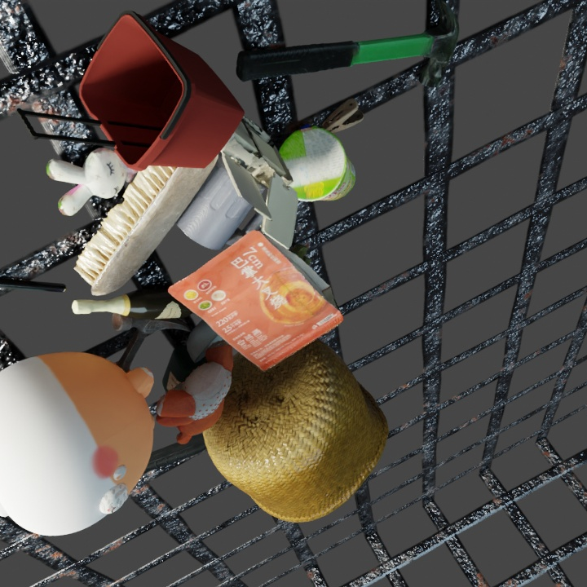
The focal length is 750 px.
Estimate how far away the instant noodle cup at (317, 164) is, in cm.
103.4
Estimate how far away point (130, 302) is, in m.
1.092
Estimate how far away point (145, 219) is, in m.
0.935
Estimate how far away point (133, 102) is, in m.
0.713
